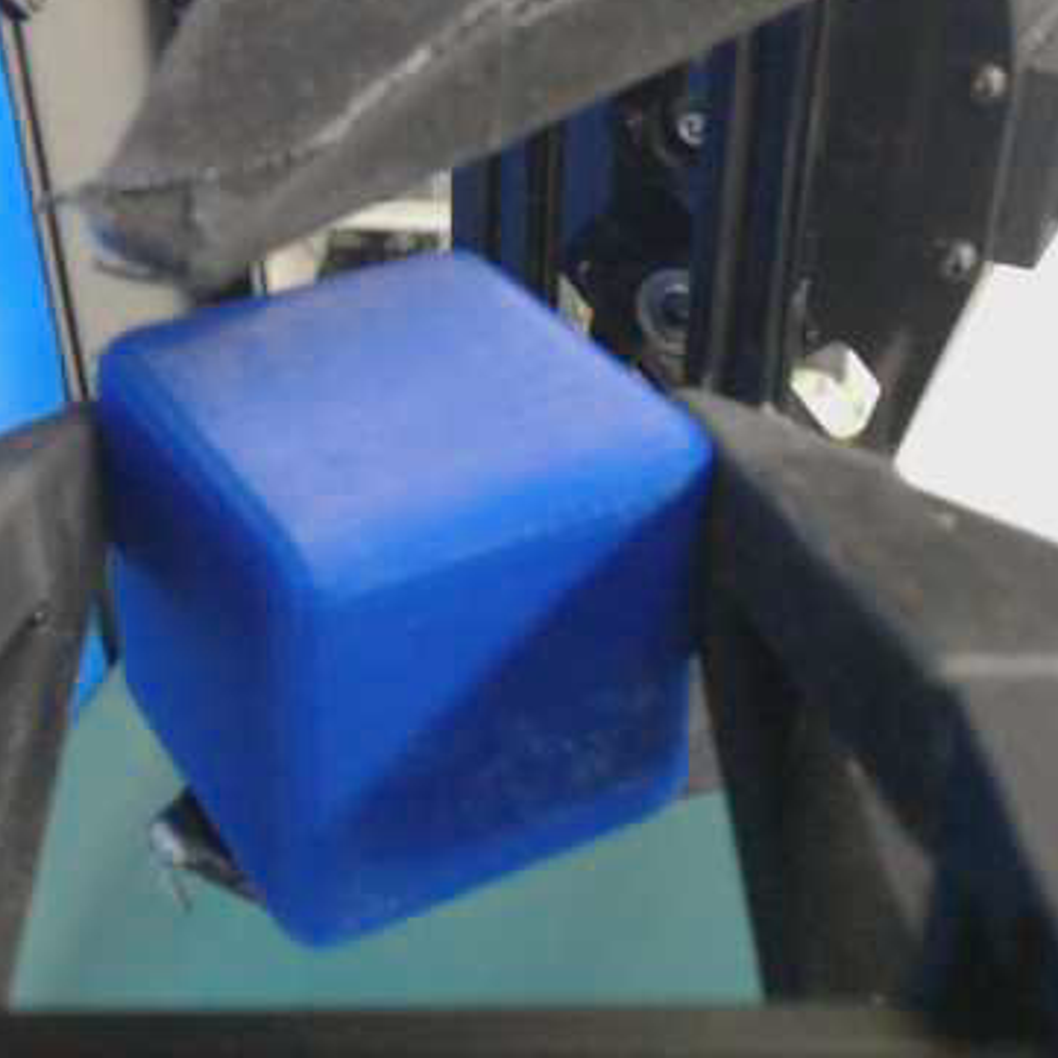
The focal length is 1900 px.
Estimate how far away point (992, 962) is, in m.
0.09
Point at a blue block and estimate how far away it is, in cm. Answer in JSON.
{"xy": [402, 514], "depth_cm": 13.0}
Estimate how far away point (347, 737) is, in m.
0.13
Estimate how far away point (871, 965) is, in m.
0.11
